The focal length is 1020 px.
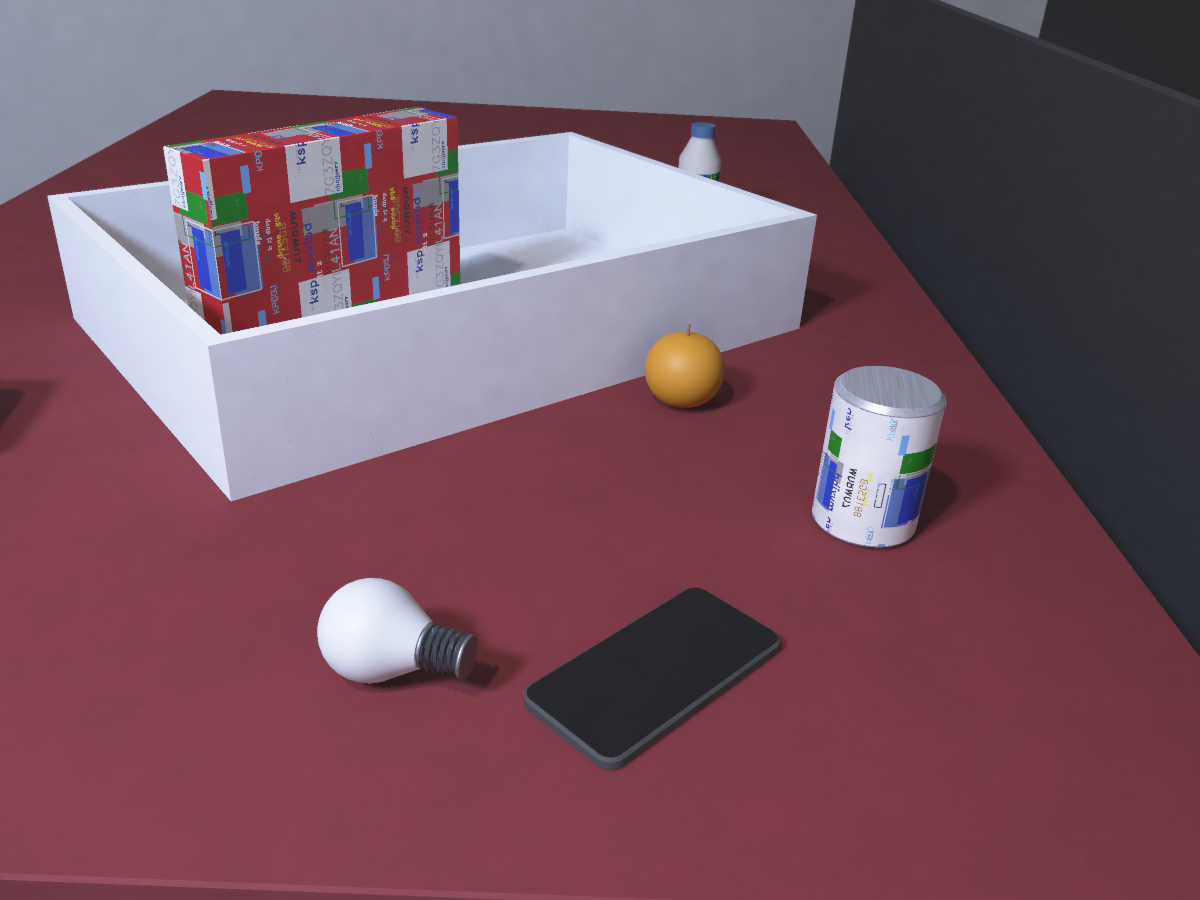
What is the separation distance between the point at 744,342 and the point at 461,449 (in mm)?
345

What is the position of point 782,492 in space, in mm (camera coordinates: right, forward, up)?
(138, 776, -32)

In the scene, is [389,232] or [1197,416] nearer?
[1197,416]

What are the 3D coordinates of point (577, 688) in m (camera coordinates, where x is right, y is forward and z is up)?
(-0.012, 0.567, -0.132)

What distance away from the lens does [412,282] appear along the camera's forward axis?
0.985 meters

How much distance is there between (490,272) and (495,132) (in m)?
0.721

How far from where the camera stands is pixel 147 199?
0.979 meters

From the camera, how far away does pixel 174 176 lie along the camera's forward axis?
31.95 inches

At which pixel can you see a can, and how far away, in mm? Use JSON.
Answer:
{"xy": [877, 455], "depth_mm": 676}

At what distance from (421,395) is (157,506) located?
205 millimetres

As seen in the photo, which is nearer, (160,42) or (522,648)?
(522,648)

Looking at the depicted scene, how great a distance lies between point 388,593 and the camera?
21.90 inches

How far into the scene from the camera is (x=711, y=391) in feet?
2.849

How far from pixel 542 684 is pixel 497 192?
79.5cm

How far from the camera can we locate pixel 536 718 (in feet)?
1.826

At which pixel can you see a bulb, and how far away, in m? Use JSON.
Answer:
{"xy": [388, 635], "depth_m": 0.544}

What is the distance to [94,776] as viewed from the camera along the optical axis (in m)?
0.507

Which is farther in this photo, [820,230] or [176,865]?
[820,230]

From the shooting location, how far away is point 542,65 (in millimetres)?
4160
